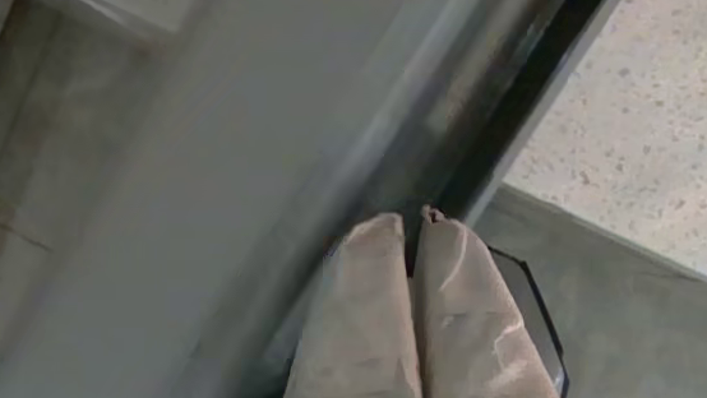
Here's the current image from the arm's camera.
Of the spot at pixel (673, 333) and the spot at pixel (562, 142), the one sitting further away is the spot at pixel (673, 333).
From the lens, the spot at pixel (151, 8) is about 40 centimetres away.
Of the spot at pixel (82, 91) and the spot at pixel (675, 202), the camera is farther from the spot at pixel (82, 91).
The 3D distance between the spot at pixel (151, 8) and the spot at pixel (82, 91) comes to 91 centimetres.
